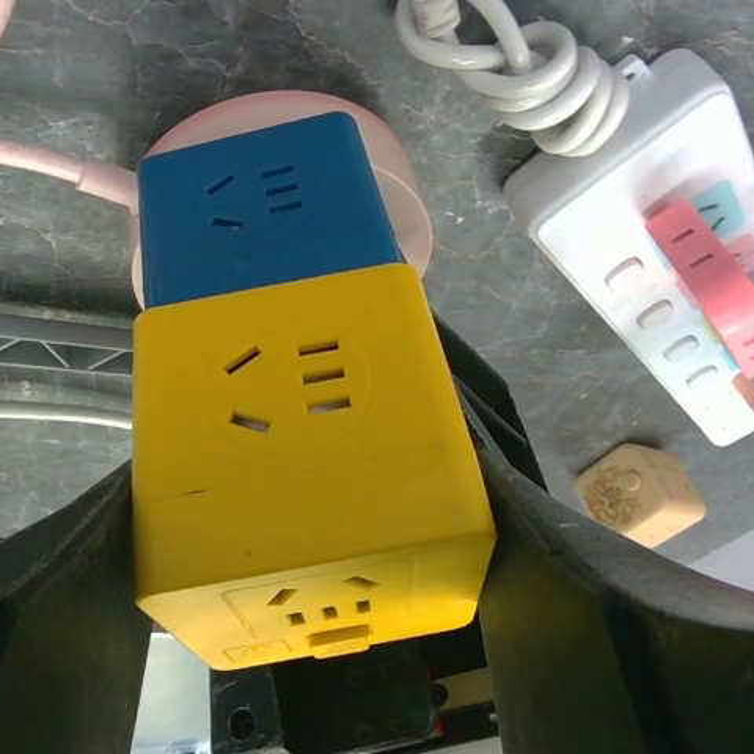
<question>If the photo were cut vertically halfway between the pink socket block at 417,212 and the blue cube socket at 269,204, would the pink socket block at 417,212 be on the left or right piece?
Options: right | left</question>
<answer>right</answer>
<question>If this image were projected onto a thin translucent screen, which side of the pink socket block at 417,212 would the yellow cube plug at 277,393 seem to be on, left or right, to someone standing behind the screen?
Options: left | right</question>
<answer>right</answer>
<question>Raising the minimum range of a depth filter until one of the pink socket block at 417,212 or the beige cube at 638,492 is dropped, which goes first?
Options: the pink socket block | the beige cube</question>
<answer>the pink socket block</answer>
<question>One person says the white power strip at 622,267 is left of the yellow cube plug at 277,393 in the camera view; another says right. Which word did the correct person use: left or right?
Options: right | left</question>
<answer>right</answer>
<question>To move the view from the blue cube socket at 269,204 over to the white power strip at 622,267, should the camera pan left or right?
Options: left | right</question>
<answer>right</answer>
<question>Cropping away the half of the image with the beige cube at 638,492, which half would be kept, right or left?
Options: left | right</question>
<answer>left</answer>
